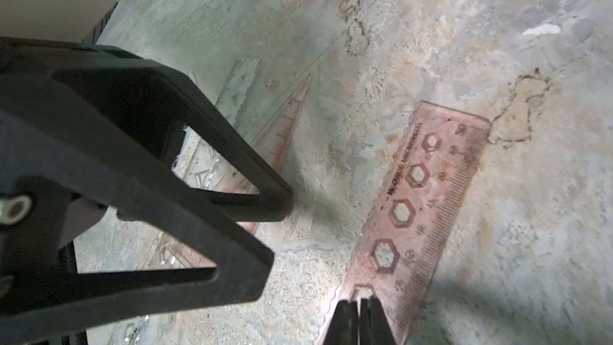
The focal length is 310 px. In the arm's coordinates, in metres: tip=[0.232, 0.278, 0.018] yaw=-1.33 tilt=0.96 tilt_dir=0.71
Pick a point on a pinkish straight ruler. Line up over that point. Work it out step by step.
Pinkish straight ruler: pixel (422, 196)
Spot straight below the gripper: (353, 314)
Error right in the image ≈ 0.019 m
Error up in the image ≈ 0.035 m
Image right, in the arm's axes = (cos(yaw), sin(yaw)) = (cos(-1.33), sin(-1.33)) = (0.238, -0.971)
Image up, in the arm's axes = (-sin(yaw), cos(yaw)) = (0.971, 0.238)
Move = error right × image right + error up × image up = 0.019 × (0.238, -0.971) + 0.035 × (0.971, 0.238) = (0.039, -0.010) m
Target = tip + move = (0.232, 0.278) + (0.039, -0.010) = (0.271, 0.268) m
Distance to move = √(0.039² + (-0.010)²) = 0.040 m
Already lined up (within 0.02 m)? 0.040 ≥ 0.02, so no
